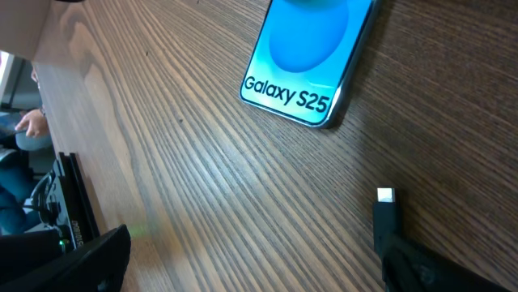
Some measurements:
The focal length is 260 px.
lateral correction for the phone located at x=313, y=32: right
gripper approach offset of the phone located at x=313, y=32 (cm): 8.7
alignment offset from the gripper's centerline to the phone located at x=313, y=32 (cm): 3.1 to the right, 6.7 up
